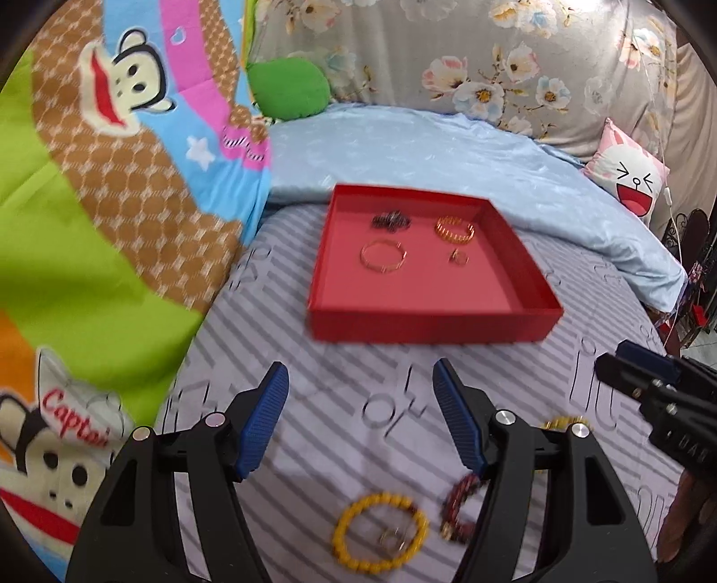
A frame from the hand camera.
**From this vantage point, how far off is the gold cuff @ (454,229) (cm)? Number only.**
39.1

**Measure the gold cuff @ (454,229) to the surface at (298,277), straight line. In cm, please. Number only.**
24.1

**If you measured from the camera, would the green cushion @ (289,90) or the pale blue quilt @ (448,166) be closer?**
pale blue quilt

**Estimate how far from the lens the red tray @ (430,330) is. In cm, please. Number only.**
22.7

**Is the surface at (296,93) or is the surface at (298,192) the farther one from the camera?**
surface at (296,93)

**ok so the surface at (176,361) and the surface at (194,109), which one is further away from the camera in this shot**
surface at (194,109)

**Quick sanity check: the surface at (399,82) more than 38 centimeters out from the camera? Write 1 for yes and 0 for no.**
1

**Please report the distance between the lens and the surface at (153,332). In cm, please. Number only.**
22.3

